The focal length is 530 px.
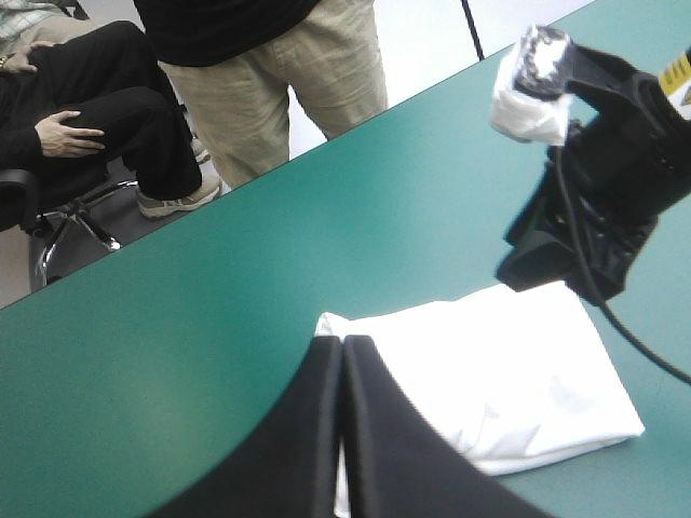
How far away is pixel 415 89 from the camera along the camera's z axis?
1795 mm

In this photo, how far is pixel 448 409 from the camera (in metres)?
0.461

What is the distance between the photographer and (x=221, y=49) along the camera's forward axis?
797mm

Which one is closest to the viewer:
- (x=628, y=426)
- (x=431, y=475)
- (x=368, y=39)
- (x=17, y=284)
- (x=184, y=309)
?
(x=431, y=475)

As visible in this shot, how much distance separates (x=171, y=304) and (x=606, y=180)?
49.0 centimetres

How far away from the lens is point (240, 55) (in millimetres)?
837

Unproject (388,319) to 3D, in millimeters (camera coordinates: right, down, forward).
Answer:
(47, 87, 531)

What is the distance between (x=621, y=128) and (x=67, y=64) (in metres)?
1.460

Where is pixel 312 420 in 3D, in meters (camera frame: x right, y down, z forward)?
(-0.004, 0.029, 0.081)

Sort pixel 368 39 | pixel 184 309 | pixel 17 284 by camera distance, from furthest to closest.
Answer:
pixel 17 284, pixel 368 39, pixel 184 309

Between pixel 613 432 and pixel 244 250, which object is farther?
pixel 244 250

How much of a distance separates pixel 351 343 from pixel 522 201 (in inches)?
20.33

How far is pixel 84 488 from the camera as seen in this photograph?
1.736 feet

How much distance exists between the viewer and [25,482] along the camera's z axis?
54.8 centimetres

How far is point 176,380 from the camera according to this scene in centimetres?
56.9

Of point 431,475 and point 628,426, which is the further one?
point 628,426

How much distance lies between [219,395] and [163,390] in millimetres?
66

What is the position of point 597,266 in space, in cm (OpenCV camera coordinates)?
(14.1, 1.8, 29.5)

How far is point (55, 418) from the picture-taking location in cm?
58.0

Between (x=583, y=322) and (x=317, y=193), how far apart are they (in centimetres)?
33.2

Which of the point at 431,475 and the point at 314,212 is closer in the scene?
the point at 431,475

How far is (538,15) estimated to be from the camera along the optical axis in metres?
1.786

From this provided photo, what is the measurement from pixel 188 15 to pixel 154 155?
0.853 m
